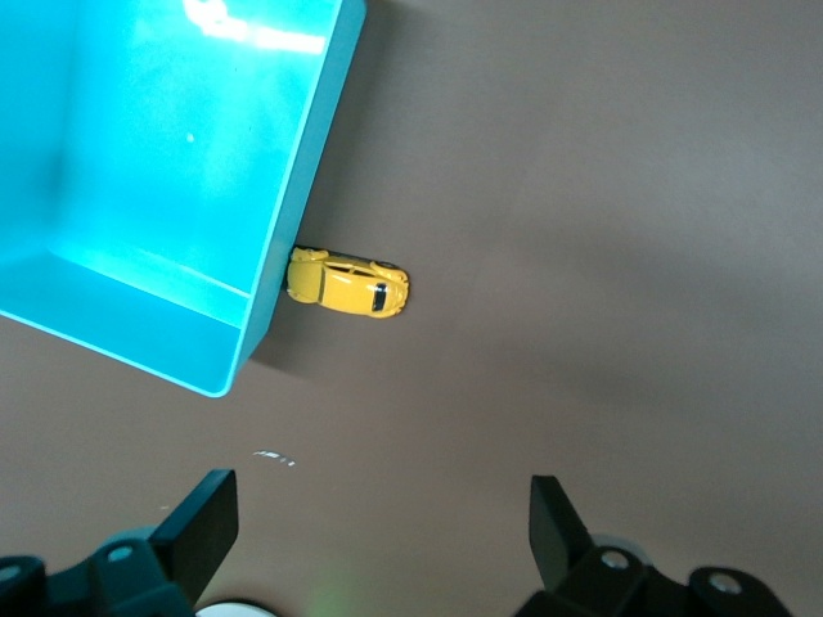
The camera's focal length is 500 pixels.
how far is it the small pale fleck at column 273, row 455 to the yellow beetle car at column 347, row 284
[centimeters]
roughly 22.3 cm
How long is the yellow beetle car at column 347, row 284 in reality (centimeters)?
10.7 cm, roughly.
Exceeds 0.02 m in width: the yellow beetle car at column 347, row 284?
yes
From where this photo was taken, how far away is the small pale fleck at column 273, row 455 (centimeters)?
Roughly 52.1 cm.
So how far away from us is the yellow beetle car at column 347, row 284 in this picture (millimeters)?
That's 415 mm.
